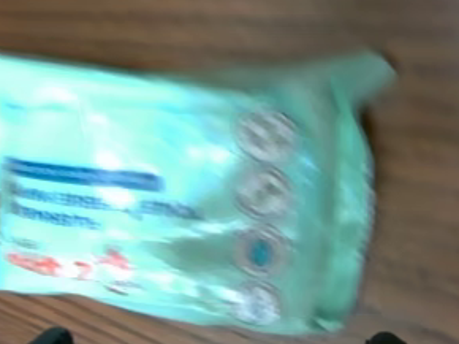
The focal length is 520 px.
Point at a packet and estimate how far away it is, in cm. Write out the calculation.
Position in the image: (178, 184)
Endpoints: (145, 312), (151, 75)
Size in pixels = √((151 − 145)² + (312 − 75)²) = 237 px
True size ≈ 6.6 cm
Depth = focal length × true size / size in pixels = 520 × 6.6 / 237 = 14.5 cm
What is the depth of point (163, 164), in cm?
13.3
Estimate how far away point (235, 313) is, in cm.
13.9
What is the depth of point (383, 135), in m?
0.138
